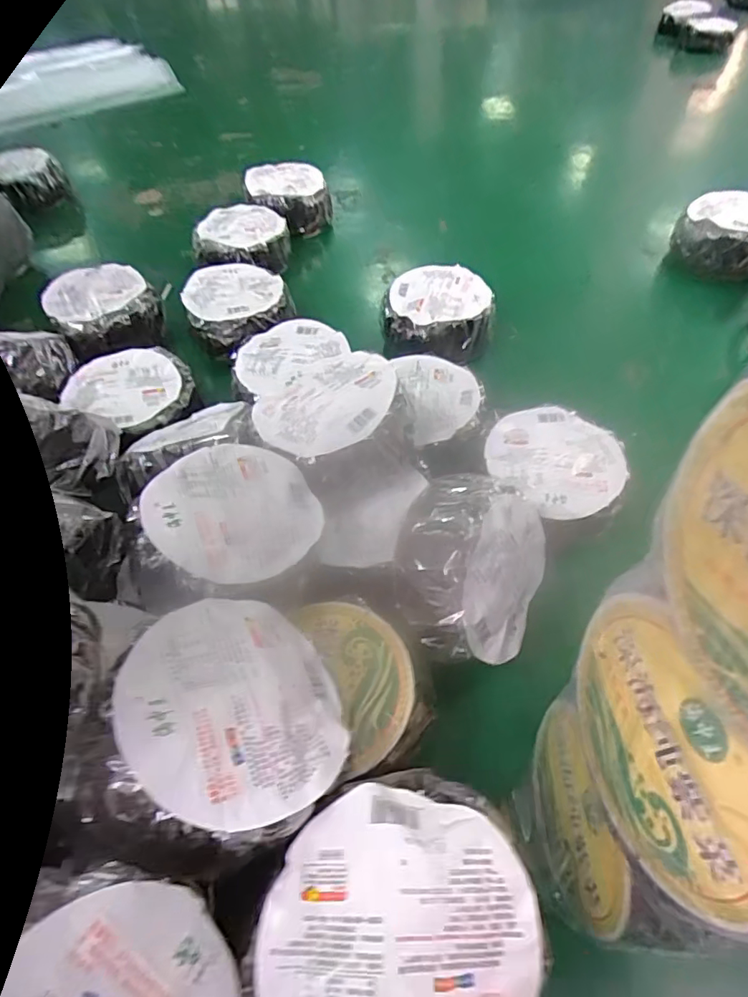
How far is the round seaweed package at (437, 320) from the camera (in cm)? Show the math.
Opposite edges: (381, 314), (493, 314)
True size ≈ 18.3 cm
Size in pixels = 493 − 381 = 112 px
Focal length ≈ 530 px
Distance = focal length × true size / size in pixels = 530 × 18.3 / 112 = 86.6 cm
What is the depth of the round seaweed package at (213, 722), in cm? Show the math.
Opposite edges: (210, 599), (210, 878)
True size ≈ 19.2 cm
Size in pixels = 878 − 599 = 279 px
Distance = focal length × true size / size in pixels = 530 × 19.2 / 279 = 36.5 cm
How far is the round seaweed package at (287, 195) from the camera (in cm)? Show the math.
Opposite edges: (246, 198), (331, 198)
True size ≈ 18.1 cm
Size in pixels = 331 − 246 = 85 px
Distance = focal length × true size / size in pixels = 530 × 18.1 / 85 = 112.9 cm
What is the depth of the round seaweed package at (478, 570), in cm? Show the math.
Opposite edges: (469, 474), (469, 660)
True size ≈ 18.4 cm
Size in pixels = 660 − 474 = 186 px
Distance = focal length × true size / size in pixels = 530 × 18.4 / 186 = 52.4 cm
